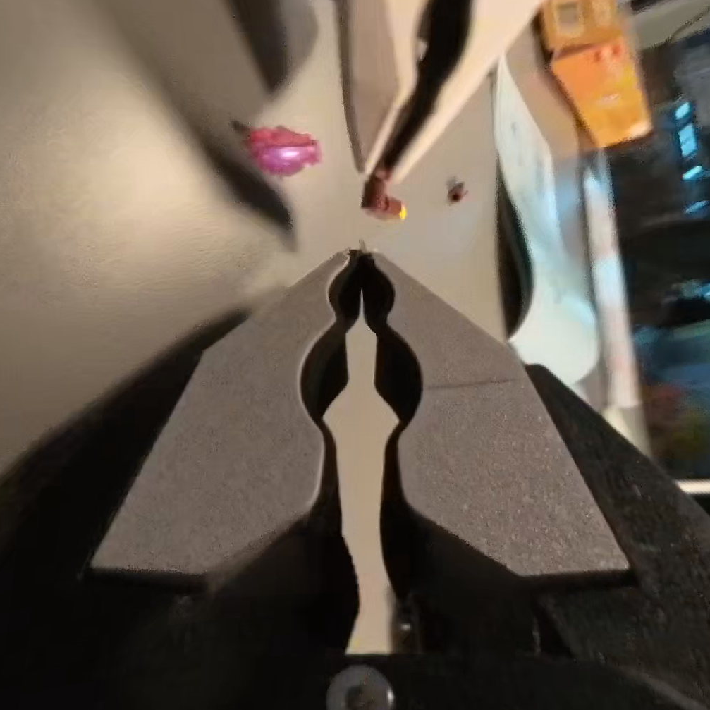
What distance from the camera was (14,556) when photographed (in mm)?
70

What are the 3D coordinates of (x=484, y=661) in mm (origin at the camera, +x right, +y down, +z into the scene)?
(12, 28, 55)

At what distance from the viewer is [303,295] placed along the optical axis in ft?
0.375

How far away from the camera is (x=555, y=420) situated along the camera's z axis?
3.37 inches

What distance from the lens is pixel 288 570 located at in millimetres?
74

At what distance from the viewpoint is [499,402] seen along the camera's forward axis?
89mm

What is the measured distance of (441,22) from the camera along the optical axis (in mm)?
142

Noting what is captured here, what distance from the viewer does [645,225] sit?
4.298 metres

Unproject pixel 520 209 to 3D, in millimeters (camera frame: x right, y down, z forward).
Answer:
(96, -86, 317)

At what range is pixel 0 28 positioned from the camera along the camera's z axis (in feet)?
0.301

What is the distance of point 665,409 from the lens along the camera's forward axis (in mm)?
3129
